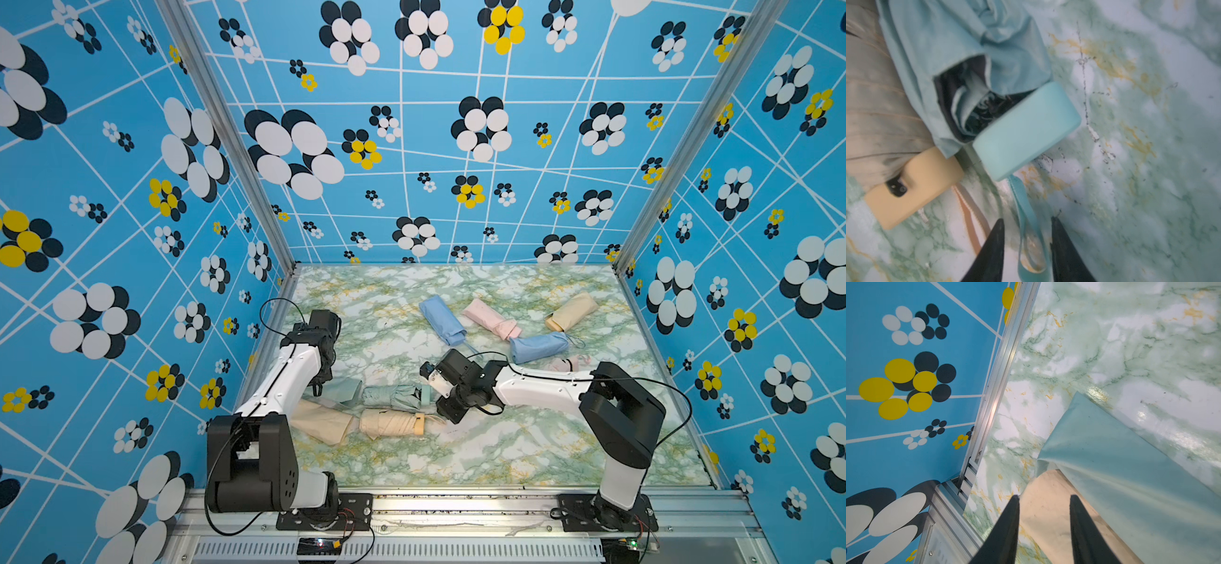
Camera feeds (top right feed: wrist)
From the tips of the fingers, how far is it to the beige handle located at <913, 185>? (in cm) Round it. About 7 centimeters.
